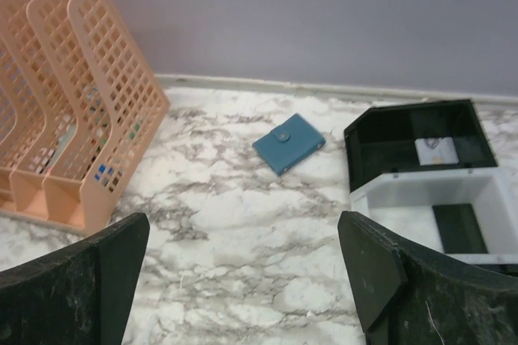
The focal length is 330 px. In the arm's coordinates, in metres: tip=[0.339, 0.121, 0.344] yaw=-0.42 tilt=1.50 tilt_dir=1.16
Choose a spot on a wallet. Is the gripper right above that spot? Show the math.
Wallet: pixel (288, 145)
Going straight down, the gripper lands at: (303, 339)
Error right in the picture ≈ 0.005 m, ignoring height (the point only appears left of the landing spot because of the viewpoint)
Error up in the picture ≈ 0.299 m
Picture right, in the arm's axes = (cos(yaw), sin(yaw)) = (cos(-0.42), sin(-0.42)) = (0.913, -0.408)
Picture up, in the arm's axes = (-sin(yaw), cos(yaw)) = (0.408, 0.913)
Move = error right × picture right + error up × picture up = 0.005 × (0.913, -0.408) + 0.299 × (0.408, 0.913) = (0.127, 0.271) m
New position = tip + move = (0.339, 0.121) + (0.127, 0.271) = (0.466, 0.392) m
Length of the move = √(0.127² + 0.271²) = 0.299 m
Lined up (within 0.02 m)? 0.299 ≥ 0.02, so no
